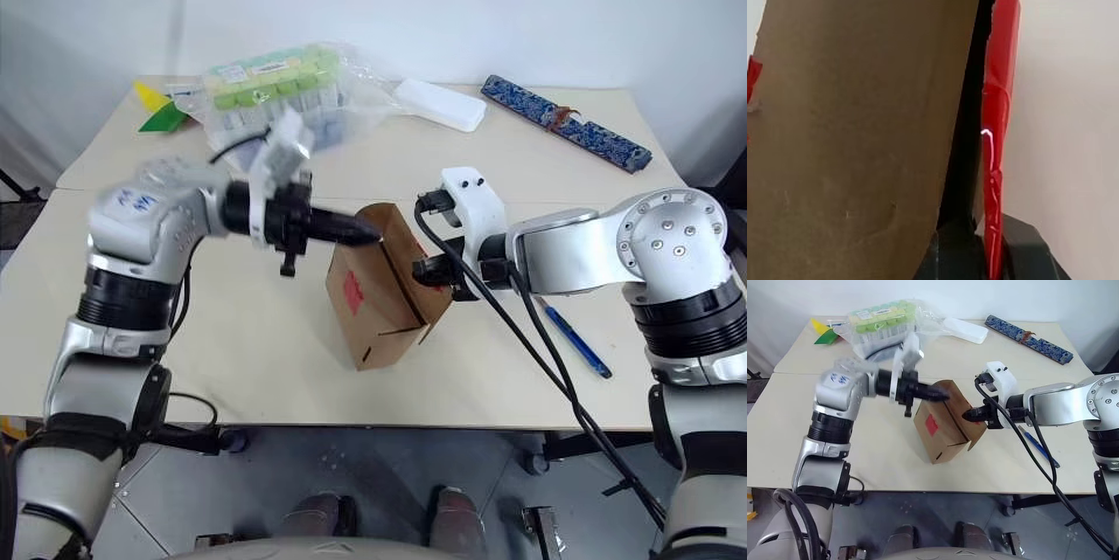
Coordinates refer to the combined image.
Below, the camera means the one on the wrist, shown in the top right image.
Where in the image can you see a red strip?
[997,142]

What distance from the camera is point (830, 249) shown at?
0.102 metres

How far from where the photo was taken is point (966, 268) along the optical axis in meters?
0.067

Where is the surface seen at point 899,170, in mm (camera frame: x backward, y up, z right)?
(-107, -7, -7)

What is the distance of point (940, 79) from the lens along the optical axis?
0.369 feet

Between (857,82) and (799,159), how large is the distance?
0.072 feet

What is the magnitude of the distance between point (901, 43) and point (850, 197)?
0.123 feet

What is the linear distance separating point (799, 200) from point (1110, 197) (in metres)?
0.123

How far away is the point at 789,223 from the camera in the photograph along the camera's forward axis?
104mm

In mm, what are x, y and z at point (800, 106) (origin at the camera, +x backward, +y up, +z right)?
(-112, 7, -30)

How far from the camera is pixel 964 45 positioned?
11.4 cm

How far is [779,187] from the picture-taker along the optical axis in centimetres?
10.6

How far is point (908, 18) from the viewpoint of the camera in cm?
11.7

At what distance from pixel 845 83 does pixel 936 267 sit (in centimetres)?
5.8

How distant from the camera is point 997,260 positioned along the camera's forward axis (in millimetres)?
69
